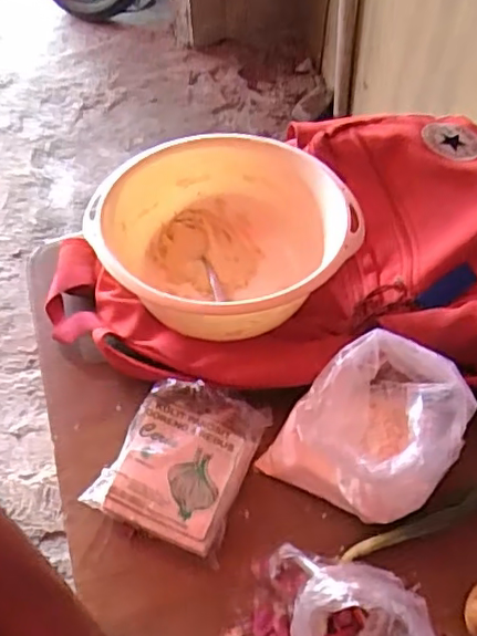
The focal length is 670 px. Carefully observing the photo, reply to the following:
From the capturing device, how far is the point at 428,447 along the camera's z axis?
522mm

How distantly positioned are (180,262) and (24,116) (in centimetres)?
149.9

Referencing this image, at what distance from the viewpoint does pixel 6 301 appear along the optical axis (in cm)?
165.2

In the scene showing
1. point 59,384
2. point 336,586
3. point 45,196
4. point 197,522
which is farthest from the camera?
point 45,196

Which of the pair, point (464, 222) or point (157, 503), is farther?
point (464, 222)

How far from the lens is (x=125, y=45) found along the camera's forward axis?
200.2 cm

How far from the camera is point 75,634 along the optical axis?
357 mm

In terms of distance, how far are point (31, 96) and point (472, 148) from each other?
161.4cm

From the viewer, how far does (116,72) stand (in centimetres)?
206.0

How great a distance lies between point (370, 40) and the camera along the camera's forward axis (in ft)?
5.929

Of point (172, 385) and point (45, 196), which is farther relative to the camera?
point (45, 196)

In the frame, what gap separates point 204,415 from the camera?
2.050 feet

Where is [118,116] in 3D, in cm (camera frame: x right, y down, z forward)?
(-35.4, -59.6, 197.1)

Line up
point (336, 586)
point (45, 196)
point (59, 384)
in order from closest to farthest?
point (336, 586), point (59, 384), point (45, 196)

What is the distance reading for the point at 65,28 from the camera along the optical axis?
2.217 metres

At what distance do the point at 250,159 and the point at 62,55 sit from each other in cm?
164.9

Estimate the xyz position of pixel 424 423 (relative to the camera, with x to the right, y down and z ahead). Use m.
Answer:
(0.142, 0.080, 0.526)

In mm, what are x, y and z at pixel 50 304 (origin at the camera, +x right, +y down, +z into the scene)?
(-202, -14, 714)

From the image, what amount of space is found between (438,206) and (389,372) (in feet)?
0.716

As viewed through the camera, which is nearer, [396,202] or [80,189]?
[396,202]

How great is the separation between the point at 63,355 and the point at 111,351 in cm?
8.7

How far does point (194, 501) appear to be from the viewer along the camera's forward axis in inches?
23.54

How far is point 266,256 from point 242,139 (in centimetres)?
13.0
